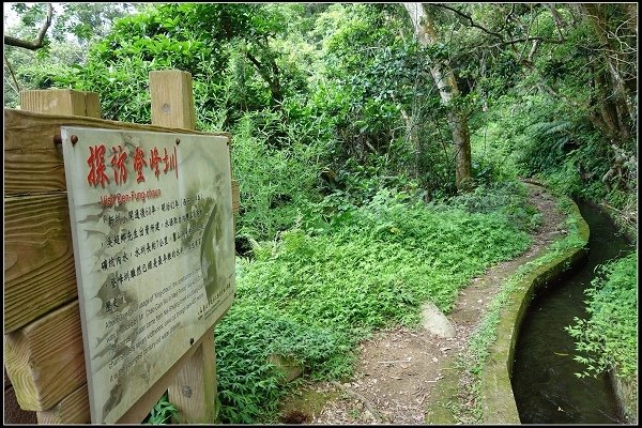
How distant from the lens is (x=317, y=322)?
425 cm

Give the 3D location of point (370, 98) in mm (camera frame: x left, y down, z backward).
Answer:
(-929, -2149, -8023)

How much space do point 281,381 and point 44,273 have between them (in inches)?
95.9

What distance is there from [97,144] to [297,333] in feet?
9.28

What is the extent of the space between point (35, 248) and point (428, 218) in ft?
23.6

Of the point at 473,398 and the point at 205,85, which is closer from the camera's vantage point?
the point at 473,398

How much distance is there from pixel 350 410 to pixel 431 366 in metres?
1.12

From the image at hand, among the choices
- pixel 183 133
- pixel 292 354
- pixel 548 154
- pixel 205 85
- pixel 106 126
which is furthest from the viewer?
pixel 548 154

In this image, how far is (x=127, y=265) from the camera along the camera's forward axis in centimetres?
151

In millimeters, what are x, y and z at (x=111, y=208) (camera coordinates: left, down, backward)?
(693, -20, -1424)

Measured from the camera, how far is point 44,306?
1210 millimetres

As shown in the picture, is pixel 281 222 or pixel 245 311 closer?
pixel 245 311

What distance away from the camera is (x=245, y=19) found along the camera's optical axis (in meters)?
7.40

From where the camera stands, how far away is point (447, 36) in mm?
9555

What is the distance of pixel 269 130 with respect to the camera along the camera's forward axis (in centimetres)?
761

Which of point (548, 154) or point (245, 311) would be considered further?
point (548, 154)

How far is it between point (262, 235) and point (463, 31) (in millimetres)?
6084

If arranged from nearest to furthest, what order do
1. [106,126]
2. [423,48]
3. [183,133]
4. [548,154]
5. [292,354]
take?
1. [106,126]
2. [183,133]
3. [292,354]
4. [423,48]
5. [548,154]

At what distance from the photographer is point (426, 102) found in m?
9.31

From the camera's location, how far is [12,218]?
1.11 metres

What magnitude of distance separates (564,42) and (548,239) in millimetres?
3847

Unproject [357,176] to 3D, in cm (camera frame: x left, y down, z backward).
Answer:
(-77, -79, -893)

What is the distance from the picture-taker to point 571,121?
41.1 feet
